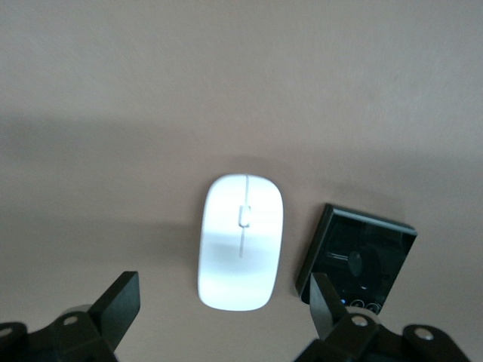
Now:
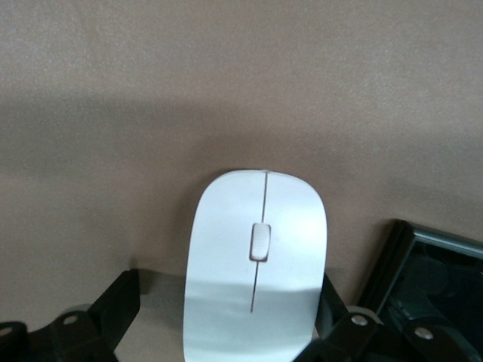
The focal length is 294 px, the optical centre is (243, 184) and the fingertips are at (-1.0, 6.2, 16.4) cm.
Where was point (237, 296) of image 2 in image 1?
[232, 247]
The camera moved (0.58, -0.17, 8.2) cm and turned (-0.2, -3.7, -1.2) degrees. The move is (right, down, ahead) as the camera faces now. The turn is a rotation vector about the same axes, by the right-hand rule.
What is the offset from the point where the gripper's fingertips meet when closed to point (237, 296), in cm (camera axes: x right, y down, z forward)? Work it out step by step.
Match in image 1: (232, 247)
Lens distortion: small
Without the rotation = (232, 247) rotated by (0.2, 3.7, 1.2) degrees = (250, 246)
Disparity in y = 246 − 296 = -50 px
Pixels from centre = 246 − 184 = 62 px
Depth = (focal length × move down − pixels from centre × move ahead) / disparity = (294 × (-0.17) − 62 × 8.2) / (-50) = (-49.98 − 508.4) / (-50) = -558.38 / (-50) = 11.2 cm
Right of the camera = (x − centre x) × depth / focal length = (237 − 243) × 11.2 / 294 = -0.2 cm
Down from the camera = (y − centre y) × depth / focal length = (296 − 184) × 11.2 / 294 = 4.3 cm
Offset = (right, down, depth) − fingertips = (-0.2, 4.3, 11.2) − (-1.0, 6.2, 16.4) = (0.8, -1.9, -5.2) cm
If I closed now, would that point be between the fingertips? no
